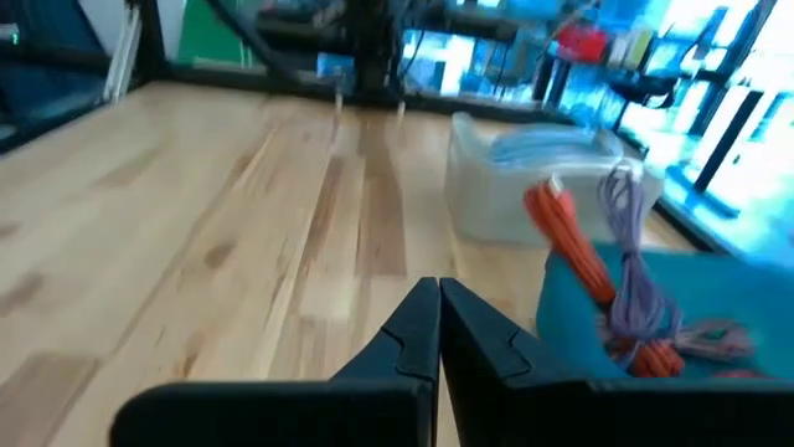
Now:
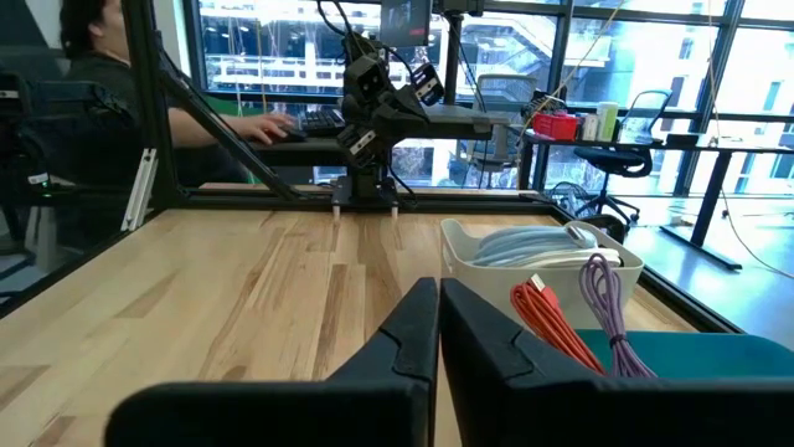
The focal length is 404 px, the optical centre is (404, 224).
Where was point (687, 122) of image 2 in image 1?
[721, 57]
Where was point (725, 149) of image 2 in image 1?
[757, 89]
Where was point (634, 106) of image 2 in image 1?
[668, 33]
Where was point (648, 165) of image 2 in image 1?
[670, 98]
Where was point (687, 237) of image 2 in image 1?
[694, 178]
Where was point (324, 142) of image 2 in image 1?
[330, 27]
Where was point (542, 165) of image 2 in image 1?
[559, 87]
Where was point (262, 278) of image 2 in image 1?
[254, 162]
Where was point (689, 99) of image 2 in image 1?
[728, 33]
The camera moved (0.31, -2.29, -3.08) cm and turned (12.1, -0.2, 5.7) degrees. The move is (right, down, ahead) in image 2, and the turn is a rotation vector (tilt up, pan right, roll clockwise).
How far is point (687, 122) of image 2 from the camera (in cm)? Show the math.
In image 1: (721, 57)
Lens distortion: small
Without the rotation = (721, 57) rotated by (-12.1, 0.2, -5.7) degrees = (689, 122)
Parallax in x = 689 - 687 = 2 px, too small to triangulate
Estimated depth ~ 370.9 cm
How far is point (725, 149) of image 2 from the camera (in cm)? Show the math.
In image 1: (757, 89)
Lens distortion: small
Without the rotation = (757, 89) rotated by (-12.1, 0.2, -5.7) degrees = (730, 146)
Parallax in x = 730 - 725 = 5 px, too small to triangulate
Estimated depth ~ 238.4 cm
